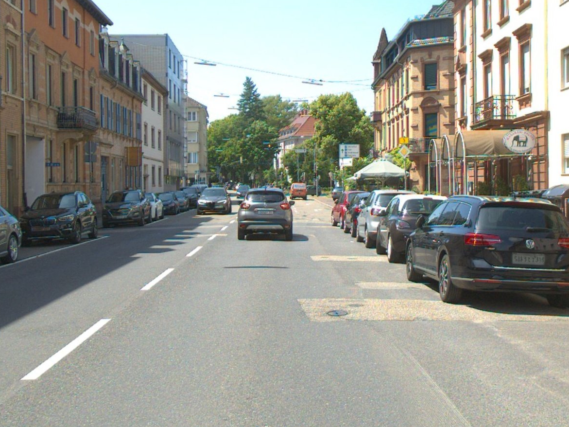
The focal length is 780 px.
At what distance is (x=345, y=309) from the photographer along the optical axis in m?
10.3

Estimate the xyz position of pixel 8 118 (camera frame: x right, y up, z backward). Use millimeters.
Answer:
(-10323, 3389, -29497)

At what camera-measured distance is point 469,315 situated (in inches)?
391

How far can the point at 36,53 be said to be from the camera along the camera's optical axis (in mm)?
33190

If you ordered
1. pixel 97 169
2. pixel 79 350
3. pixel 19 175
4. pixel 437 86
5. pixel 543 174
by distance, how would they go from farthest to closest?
pixel 437 86 > pixel 97 169 > pixel 19 175 > pixel 543 174 > pixel 79 350

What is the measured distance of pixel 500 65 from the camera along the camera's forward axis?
33138mm

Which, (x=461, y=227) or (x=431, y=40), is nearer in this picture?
(x=461, y=227)

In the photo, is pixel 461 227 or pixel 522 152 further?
pixel 522 152

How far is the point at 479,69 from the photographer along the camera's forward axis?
36713 millimetres

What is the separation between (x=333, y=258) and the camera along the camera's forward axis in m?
18.2

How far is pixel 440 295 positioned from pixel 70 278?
6.67 metres

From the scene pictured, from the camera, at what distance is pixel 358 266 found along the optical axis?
646 inches

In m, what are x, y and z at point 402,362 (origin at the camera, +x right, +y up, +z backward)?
(1.07, -1.28, -7.13)

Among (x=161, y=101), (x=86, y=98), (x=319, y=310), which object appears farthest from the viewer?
(x=161, y=101)

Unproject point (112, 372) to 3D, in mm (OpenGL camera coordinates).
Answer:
(-1482, -1305, -6824)

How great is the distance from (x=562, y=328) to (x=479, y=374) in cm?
270

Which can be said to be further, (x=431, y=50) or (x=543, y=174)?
(x=431, y=50)

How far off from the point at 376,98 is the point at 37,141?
5002 centimetres

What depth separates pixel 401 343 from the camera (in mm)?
7974

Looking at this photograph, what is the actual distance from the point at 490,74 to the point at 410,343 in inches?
1148

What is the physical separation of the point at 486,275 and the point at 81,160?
34336 millimetres

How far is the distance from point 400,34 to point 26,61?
1375 inches

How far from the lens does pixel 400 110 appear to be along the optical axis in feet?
204
